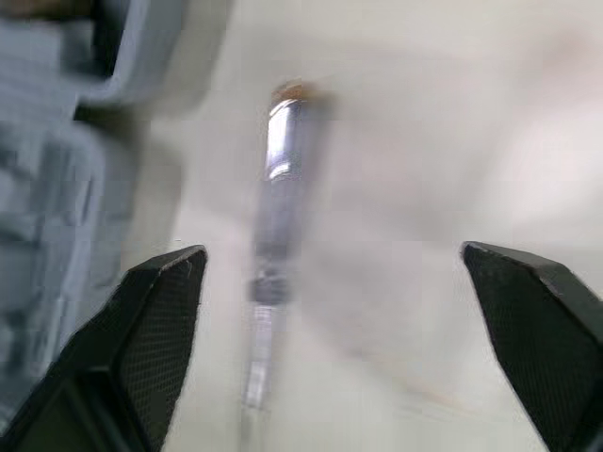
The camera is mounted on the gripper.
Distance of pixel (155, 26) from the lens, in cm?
It's roughly 11.7 centimeters from the lens.
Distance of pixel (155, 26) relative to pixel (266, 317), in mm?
That's roughly 103 millimeters.
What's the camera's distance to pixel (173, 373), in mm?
75 millimeters from the camera.
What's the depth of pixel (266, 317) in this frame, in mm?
Around 128 millimeters.
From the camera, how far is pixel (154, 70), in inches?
Roughly 4.8 inches from the viewpoint.
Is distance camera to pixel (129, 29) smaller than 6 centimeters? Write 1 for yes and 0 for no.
0
